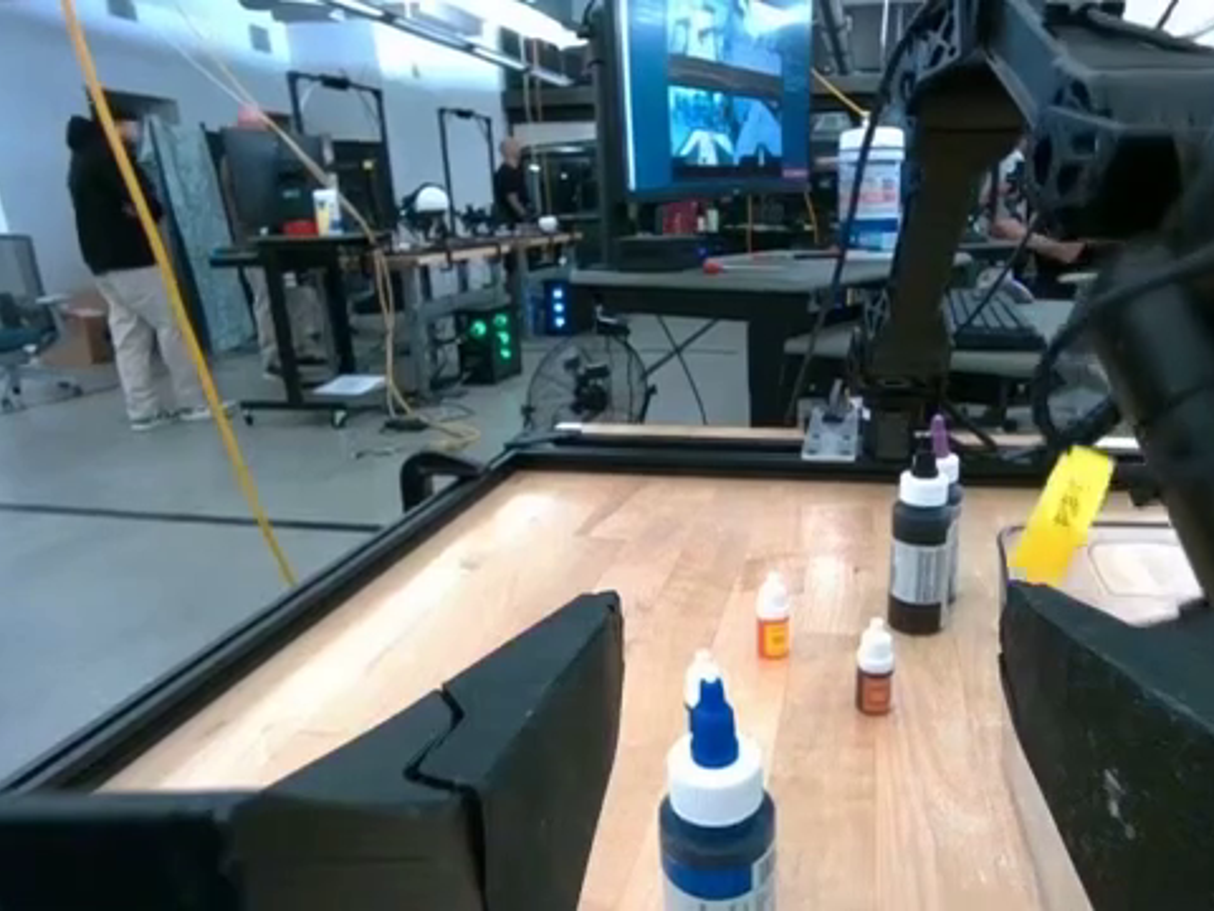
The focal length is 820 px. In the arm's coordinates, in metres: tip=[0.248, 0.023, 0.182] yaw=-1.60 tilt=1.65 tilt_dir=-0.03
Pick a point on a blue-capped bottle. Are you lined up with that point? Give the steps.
Blue-capped bottle: pixel (717, 808)
Spot straight below the gripper: below the picture
Offset right in the picture ≈ -0.016 m
Offset up in the picture ≈ 0.093 m
Picture right, in the arm's axes = (cos(yaw), sin(yaw)) = (cos(-1.60), sin(-1.60)) = (-0.029, -1.000)
Picture up, in the arm's axes = (-sin(yaw), cos(yaw)) = (1.000, -0.029)
Move = offset right * picture right + offset up * picture up = -0.016 * (-0.029, -1.000) + 0.093 * (1.000, -0.029) = (0.093, 0.013) m
Goal = tip + move = (0.248, 0.023) + (0.093, 0.013) = (0.341, 0.036) m
Length of the move = sqrt(0.093^2 + 0.013^2) = 0.094 m
Lined up (within 0.02 m)? 0.094 >= 0.02, so no
